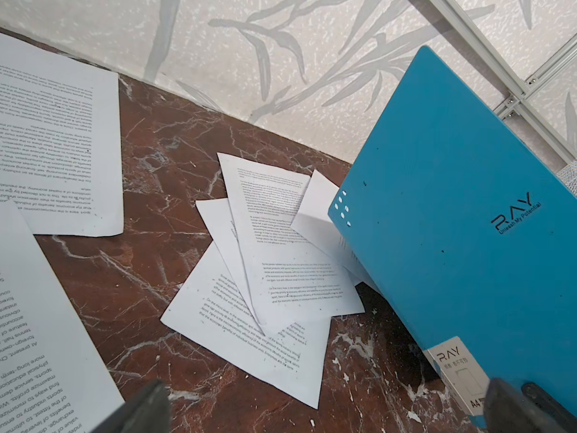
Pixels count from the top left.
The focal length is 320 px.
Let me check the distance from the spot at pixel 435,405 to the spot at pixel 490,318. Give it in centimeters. I'd say 29.0 cm.
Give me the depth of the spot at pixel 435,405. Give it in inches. 19.7 in.
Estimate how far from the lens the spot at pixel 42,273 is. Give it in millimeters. That's 334 mm.
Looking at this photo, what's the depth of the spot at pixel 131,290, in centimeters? Approximately 36.6 cm.
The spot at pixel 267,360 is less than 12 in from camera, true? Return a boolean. False
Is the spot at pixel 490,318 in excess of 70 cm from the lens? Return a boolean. False
